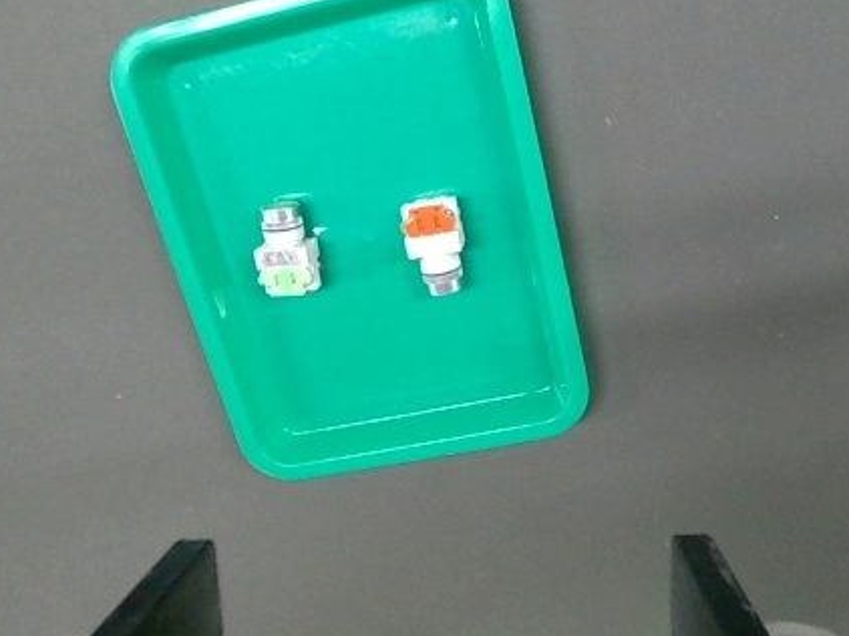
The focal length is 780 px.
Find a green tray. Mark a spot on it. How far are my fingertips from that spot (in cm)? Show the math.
Where the fingertips would meet: at (447, 589), depth ~ 16.4 cm
Green tray: at (359, 95), depth ~ 52.1 cm
Forward = object depth - fingertip depth = 52.1 - 16.4 = 35.7 cm
Right of the fingertips ~ -8.2 cm
Down from the fingertips ~ -19.5 cm
Distance = sqrt(forward**2 + right**2 + down**2) = sqrt(35.7**2 + (-8.2)**2 + (-19.5)**2) = 41.5 cm
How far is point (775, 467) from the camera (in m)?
0.591
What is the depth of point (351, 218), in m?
0.549
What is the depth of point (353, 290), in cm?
56.6
